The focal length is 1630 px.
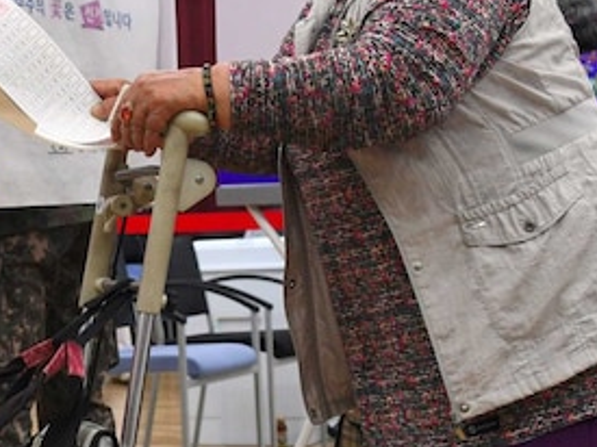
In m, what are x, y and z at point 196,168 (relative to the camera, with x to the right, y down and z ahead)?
(-0.11, -0.06, 1.75)

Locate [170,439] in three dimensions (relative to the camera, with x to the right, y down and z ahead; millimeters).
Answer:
(-507, 857, 6424)

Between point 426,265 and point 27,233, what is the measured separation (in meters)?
1.35

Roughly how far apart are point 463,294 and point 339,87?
0.26 metres

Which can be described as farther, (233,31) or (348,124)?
(233,31)

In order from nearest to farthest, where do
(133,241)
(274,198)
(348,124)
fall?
(348,124) → (274,198) → (133,241)

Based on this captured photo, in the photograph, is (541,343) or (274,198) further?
(274,198)

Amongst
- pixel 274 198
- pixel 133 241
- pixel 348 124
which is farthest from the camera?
pixel 133 241

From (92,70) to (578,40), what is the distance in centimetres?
88

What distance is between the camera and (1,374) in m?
1.82

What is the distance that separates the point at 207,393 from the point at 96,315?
15.0 ft

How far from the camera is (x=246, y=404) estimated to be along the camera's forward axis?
20.5 ft

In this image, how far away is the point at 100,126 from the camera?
179 cm

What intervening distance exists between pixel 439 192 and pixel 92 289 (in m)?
0.43

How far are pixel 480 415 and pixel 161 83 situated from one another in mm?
469

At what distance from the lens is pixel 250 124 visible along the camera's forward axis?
5.14 ft

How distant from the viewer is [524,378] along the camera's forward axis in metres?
1.65

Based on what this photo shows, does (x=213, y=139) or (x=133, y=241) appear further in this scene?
(x=133, y=241)

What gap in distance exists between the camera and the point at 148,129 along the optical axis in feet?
5.25

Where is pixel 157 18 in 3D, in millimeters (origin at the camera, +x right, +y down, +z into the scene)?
(-284, -412, 3266)

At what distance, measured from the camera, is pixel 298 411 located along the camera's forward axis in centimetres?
664

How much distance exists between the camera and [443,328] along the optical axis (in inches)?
65.3

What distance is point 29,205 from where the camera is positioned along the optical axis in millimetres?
2789
